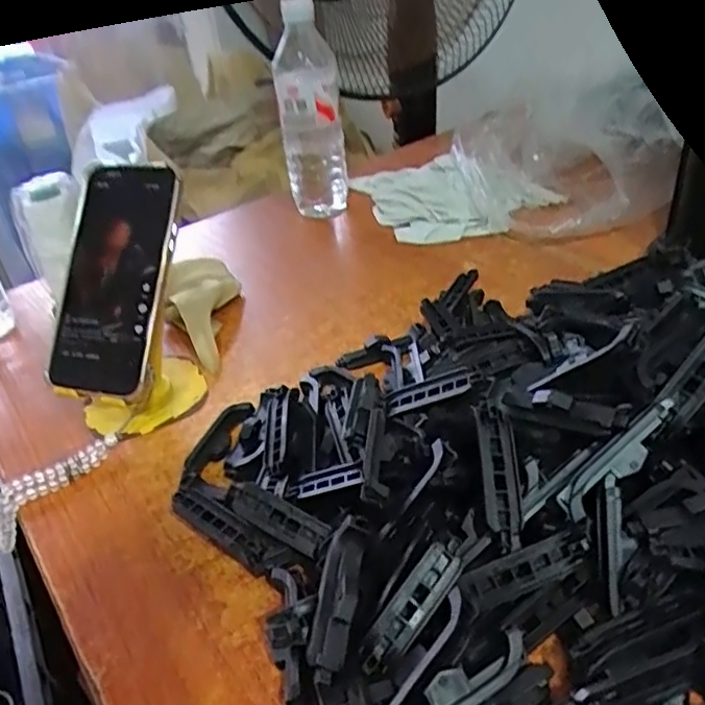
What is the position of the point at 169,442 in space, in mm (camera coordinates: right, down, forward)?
(-131, 64, 444)

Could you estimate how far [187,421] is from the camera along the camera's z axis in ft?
1.502

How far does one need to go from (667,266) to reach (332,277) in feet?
1.024

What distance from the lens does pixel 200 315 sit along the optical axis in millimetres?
514

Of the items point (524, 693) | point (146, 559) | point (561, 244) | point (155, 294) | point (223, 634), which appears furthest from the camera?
point (561, 244)

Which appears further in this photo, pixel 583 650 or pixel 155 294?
pixel 155 294

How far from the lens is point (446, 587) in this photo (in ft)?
0.972

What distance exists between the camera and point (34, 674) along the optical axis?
0.635m

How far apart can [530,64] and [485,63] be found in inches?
2.29

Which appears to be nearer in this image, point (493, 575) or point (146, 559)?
point (493, 575)

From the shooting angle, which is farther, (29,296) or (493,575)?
(29,296)

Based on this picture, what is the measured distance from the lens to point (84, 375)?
44.4cm

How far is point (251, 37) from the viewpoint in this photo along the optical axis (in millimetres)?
841

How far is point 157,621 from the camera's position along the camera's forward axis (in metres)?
0.329

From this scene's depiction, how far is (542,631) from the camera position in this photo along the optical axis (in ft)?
0.957

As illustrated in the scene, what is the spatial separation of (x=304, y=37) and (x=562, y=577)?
59.0 cm

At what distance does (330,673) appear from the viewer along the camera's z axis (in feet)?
0.902

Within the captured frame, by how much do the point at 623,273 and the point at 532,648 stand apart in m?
0.322

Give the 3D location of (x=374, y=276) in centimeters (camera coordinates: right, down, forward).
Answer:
(2.3, -7.6, 62.9)

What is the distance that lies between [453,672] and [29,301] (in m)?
0.558

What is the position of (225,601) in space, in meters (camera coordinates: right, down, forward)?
(-0.068, 0.133, 0.333)

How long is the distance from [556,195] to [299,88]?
0.311 m

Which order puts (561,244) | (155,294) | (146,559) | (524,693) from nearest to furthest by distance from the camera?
(524,693), (146,559), (155,294), (561,244)
